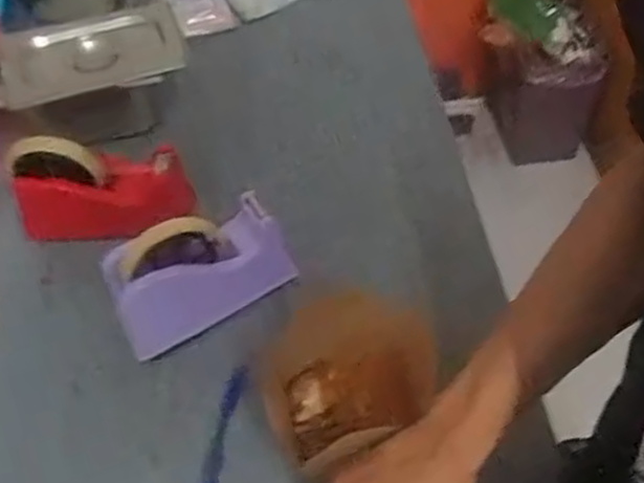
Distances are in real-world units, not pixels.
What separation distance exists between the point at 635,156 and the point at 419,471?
251mm

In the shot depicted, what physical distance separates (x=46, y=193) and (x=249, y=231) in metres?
0.20

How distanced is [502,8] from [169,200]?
1.18 meters

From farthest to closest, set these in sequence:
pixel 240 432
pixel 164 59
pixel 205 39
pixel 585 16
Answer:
pixel 585 16, pixel 205 39, pixel 164 59, pixel 240 432

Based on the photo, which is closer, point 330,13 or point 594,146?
point 330,13

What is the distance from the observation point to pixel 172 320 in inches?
27.37

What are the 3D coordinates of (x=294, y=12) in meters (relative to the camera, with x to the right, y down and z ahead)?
(-0.035, -0.297, 0.999)

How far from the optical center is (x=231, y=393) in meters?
0.66

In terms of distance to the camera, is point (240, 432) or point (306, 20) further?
point (306, 20)

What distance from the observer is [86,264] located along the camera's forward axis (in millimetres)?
837

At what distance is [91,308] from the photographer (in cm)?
82.0

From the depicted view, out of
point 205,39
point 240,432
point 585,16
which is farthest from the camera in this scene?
point 585,16

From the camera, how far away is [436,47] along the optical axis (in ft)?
5.72

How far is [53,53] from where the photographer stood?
81.7cm

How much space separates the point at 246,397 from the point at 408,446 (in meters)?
0.19

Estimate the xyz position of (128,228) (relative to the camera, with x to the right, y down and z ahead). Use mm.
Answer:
(-191, -13, 797)

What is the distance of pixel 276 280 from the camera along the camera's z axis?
0.73 m

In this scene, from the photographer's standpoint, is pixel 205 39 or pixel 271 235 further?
pixel 205 39

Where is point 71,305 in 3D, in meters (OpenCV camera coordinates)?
(-0.250, 0.064, 0.816)

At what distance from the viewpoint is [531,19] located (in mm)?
1670

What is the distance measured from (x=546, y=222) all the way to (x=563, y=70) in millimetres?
357

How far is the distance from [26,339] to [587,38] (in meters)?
1.32

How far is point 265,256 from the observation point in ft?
2.33
